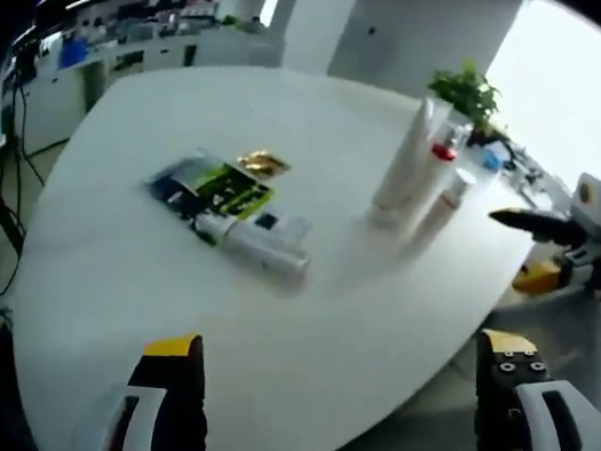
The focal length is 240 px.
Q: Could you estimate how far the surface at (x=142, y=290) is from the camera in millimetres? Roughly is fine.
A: Approximately 189 mm
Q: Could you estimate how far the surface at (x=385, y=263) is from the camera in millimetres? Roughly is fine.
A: Approximately 277 mm
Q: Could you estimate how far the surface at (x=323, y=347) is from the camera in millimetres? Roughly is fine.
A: Approximately 193 mm
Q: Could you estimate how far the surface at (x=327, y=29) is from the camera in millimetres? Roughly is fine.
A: Approximately 2097 mm
